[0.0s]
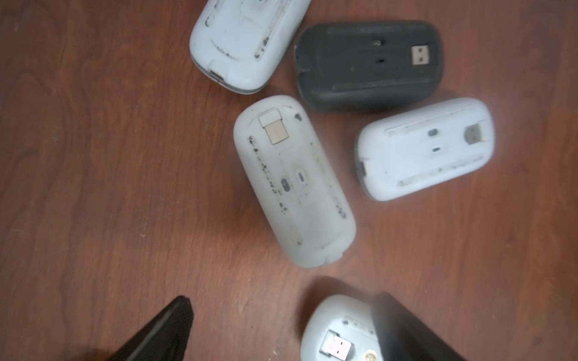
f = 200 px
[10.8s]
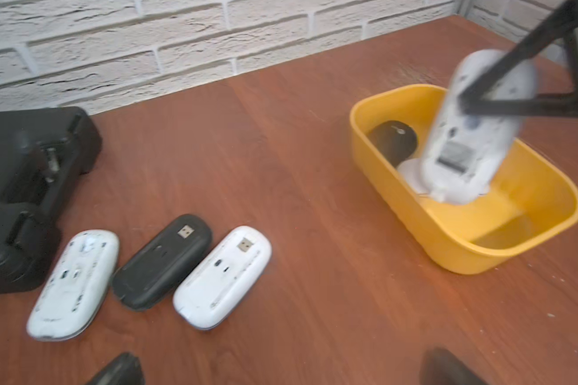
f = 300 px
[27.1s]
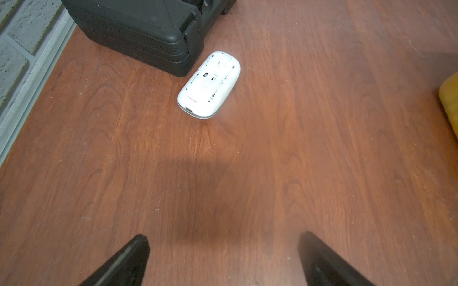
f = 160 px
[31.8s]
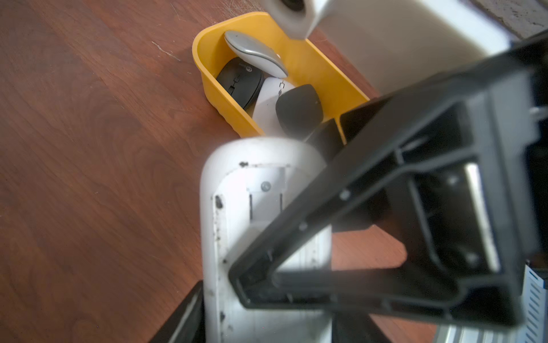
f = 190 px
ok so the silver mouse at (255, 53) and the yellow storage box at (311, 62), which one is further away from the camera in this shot The yellow storage box
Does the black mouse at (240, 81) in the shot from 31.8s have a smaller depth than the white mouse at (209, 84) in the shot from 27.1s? No
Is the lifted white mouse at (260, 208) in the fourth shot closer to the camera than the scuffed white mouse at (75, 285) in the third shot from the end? Yes
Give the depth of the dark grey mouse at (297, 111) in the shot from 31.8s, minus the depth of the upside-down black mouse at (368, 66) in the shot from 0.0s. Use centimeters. 14.6 cm
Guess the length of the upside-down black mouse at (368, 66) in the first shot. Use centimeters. 10.7 cm
